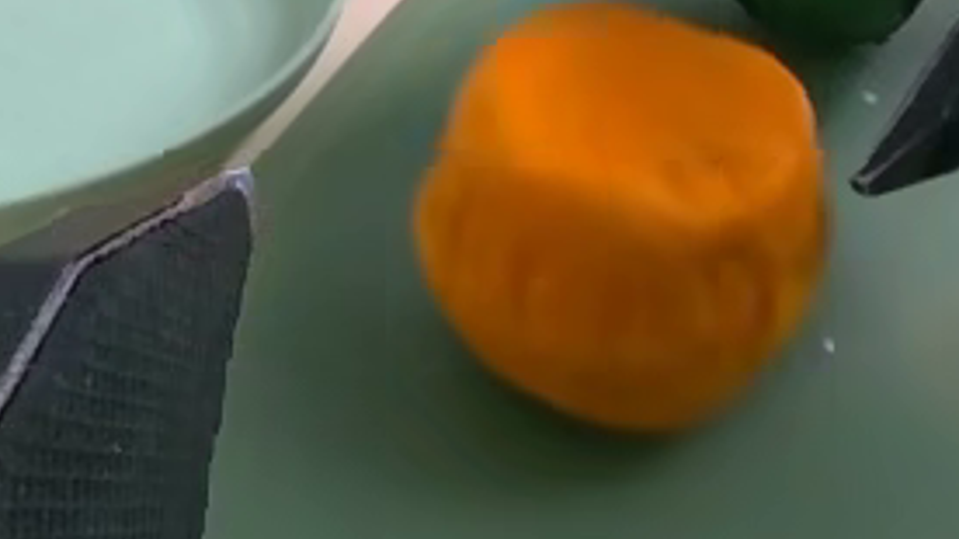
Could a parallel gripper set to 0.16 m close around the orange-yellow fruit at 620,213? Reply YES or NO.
YES
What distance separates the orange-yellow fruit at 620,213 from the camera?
21.1 cm
